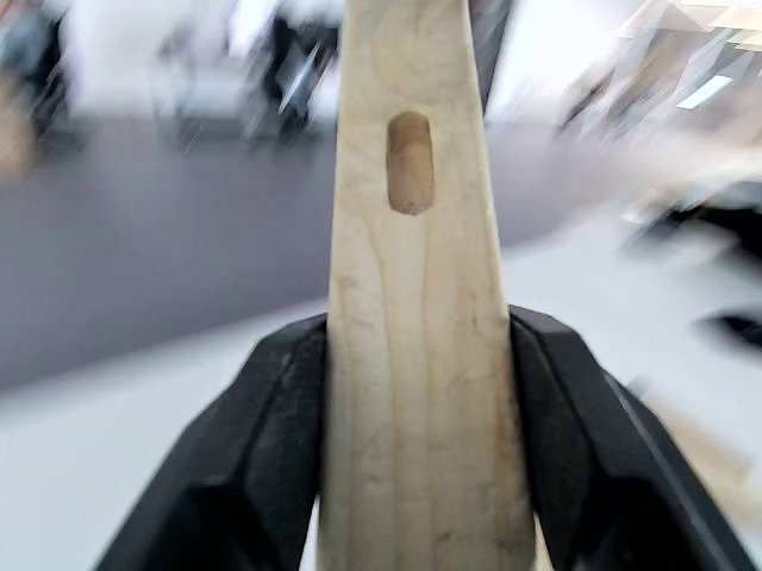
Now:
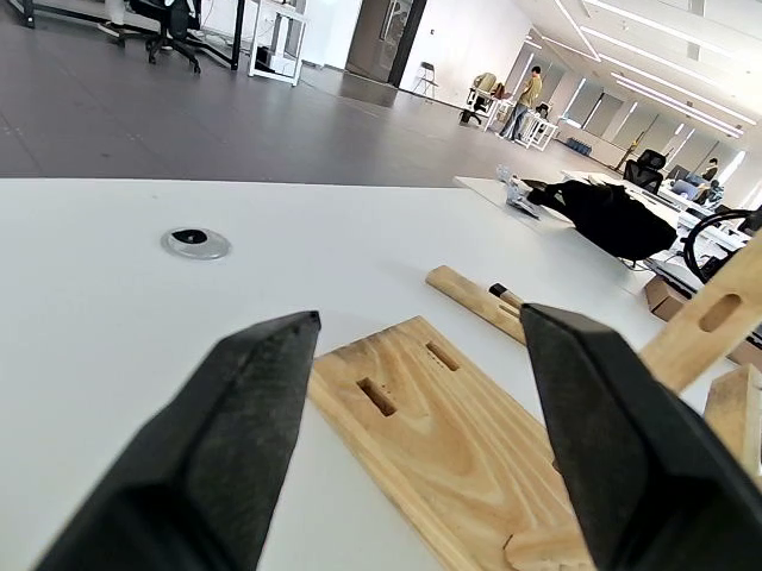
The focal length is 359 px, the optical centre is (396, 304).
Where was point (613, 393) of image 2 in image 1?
on the gripper
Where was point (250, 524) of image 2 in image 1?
on the gripper
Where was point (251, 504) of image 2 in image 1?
on the gripper
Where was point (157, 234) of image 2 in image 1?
hidden
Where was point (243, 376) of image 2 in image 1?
on the gripper
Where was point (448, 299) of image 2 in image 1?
hidden
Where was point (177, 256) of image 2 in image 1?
hidden
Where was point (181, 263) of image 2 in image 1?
hidden
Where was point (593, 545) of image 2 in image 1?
on the gripper
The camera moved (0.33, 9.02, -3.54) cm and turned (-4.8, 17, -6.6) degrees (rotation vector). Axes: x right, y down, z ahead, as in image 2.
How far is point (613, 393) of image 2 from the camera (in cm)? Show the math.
Same point in image 1: it moves with the camera, so can't triangulate
Depth ≈ 5.8 cm
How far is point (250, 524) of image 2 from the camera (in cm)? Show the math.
Same point in image 1: it moves with the camera, so can't triangulate
Depth ≈ 6.4 cm
